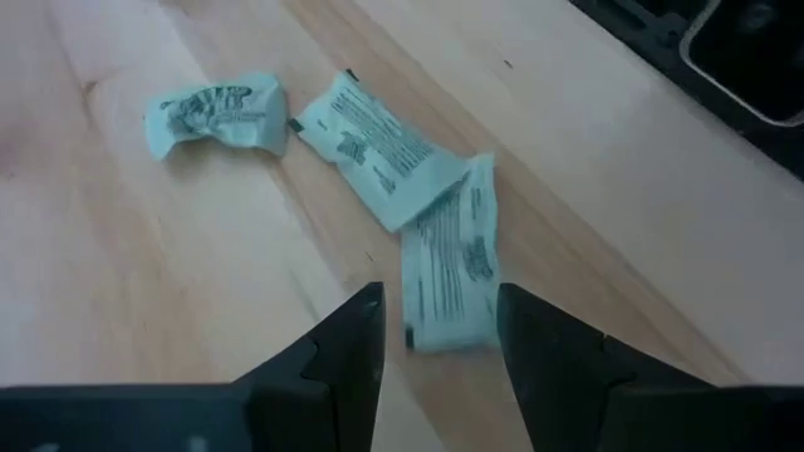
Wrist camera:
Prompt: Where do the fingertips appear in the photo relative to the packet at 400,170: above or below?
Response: Below.

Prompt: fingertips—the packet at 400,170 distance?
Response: 4.7 cm.

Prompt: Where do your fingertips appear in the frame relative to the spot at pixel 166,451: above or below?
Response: Above.

